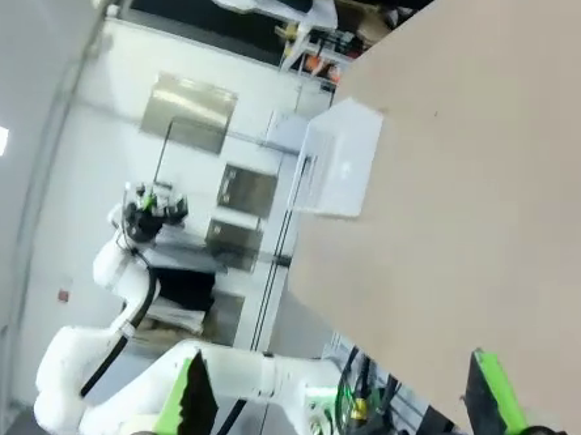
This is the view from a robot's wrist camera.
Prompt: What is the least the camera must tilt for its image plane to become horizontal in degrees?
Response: 76°

